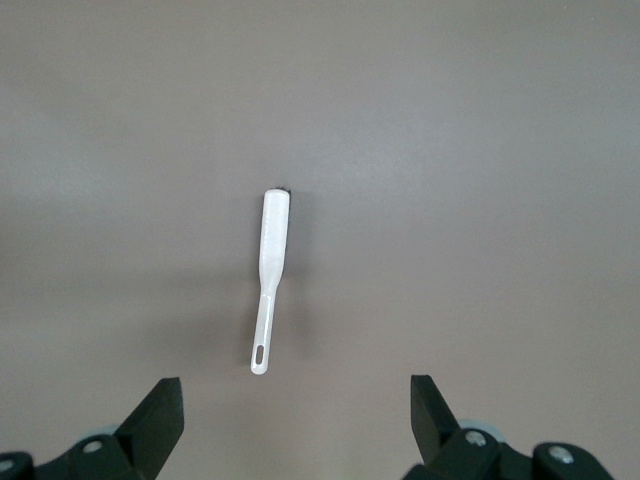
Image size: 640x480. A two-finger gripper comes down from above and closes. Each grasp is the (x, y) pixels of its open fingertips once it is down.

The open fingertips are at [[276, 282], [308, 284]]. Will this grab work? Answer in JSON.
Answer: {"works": false, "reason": "finger_hits_object"}

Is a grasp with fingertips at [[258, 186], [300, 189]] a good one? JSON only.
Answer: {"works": false, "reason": "off_balance"}

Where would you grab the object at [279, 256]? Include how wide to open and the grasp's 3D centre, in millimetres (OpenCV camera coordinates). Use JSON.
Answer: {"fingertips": [[255, 274], [287, 277]], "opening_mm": 52, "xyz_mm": [-82, 55, 622]}

